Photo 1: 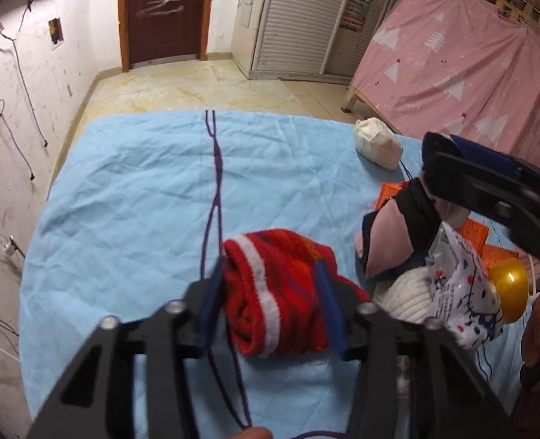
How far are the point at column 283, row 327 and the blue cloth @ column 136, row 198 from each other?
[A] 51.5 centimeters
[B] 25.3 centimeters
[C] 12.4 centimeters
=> C
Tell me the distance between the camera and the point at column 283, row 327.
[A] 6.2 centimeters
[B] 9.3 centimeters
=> B
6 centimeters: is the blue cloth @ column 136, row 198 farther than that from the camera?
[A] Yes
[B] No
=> A
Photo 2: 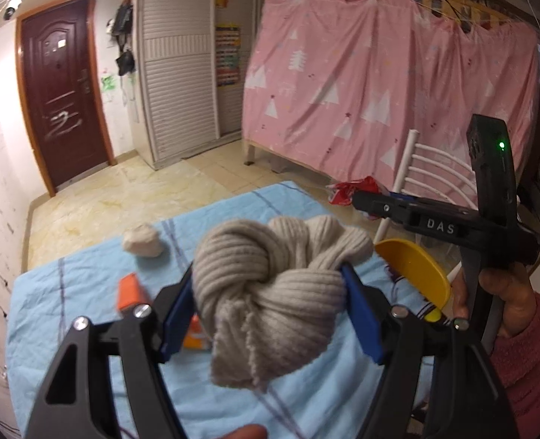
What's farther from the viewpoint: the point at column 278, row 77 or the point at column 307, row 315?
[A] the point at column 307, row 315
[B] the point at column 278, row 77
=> B
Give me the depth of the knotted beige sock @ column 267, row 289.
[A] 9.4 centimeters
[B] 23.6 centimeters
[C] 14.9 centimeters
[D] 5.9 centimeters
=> A
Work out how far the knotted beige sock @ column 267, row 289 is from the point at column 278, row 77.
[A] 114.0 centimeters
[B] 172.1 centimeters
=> B
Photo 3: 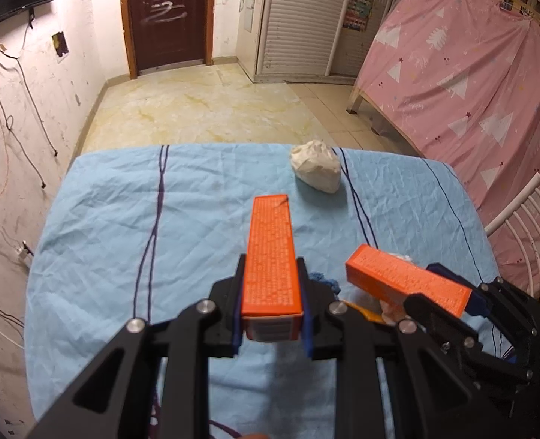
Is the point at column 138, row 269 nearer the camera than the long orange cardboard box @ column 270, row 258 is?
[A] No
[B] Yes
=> A
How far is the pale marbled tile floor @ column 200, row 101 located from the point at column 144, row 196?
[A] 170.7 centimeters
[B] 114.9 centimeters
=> A
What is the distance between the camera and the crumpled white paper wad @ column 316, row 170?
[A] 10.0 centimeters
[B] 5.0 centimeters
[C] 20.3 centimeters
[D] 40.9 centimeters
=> C
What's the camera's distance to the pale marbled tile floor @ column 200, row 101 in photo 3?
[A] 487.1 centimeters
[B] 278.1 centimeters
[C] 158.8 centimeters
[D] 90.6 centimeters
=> C
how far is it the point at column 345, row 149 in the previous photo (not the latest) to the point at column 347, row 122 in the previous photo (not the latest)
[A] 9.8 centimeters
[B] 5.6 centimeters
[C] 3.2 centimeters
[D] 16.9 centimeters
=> D
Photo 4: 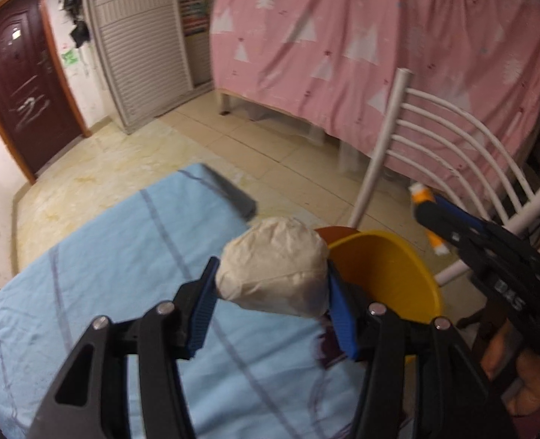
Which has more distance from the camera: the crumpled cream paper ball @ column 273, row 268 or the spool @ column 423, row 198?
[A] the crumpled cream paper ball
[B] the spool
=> B
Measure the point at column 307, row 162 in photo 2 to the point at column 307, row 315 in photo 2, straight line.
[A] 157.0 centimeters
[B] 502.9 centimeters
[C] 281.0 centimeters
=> A
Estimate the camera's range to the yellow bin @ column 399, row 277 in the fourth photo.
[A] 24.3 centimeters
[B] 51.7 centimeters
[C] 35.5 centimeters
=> C
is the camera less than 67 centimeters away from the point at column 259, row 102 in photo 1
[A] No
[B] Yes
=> A
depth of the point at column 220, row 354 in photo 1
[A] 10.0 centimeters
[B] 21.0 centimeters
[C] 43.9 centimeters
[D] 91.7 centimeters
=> A
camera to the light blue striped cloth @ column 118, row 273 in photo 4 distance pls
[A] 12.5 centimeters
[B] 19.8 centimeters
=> B
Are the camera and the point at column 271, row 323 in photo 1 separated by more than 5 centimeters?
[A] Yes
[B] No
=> A
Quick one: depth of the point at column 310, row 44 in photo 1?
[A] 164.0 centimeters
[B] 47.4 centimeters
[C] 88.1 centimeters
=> A
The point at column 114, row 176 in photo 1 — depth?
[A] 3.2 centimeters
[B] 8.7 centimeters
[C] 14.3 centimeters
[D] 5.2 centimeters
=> C
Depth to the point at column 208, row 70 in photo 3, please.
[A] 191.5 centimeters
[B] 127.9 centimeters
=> A
